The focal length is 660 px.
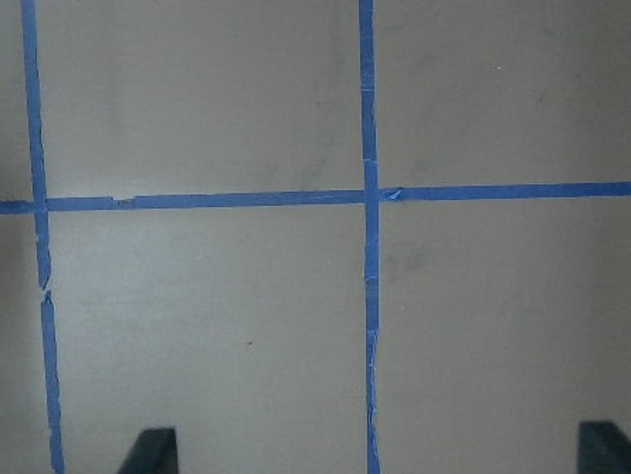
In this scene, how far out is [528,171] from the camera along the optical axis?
1.556 ft

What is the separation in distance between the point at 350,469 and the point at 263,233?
194mm

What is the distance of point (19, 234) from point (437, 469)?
36.0 cm

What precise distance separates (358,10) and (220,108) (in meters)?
0.120

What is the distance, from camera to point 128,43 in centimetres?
46.4

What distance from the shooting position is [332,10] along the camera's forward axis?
458 mm

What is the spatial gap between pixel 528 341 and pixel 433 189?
0.135 metres

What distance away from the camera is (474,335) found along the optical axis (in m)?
0.495

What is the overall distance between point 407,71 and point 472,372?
229 millimetres

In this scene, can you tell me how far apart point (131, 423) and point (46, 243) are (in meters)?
0.151

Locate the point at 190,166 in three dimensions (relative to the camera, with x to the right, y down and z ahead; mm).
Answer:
(-91, -51, 478)

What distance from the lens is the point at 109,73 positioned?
1.536ft

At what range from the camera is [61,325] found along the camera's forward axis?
1.635ft

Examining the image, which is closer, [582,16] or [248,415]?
[582,16]

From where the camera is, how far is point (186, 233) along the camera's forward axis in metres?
0.486

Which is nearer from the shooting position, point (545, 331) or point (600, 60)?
point (600, 60)

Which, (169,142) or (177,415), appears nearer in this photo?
(169,142)

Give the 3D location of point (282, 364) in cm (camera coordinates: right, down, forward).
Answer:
(-2.5, 9.5, 50.1)

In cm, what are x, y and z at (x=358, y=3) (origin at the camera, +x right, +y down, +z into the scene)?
(3.0, -16.5, 45.7)

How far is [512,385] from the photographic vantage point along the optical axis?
0.501 m

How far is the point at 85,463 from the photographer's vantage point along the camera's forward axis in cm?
51.6
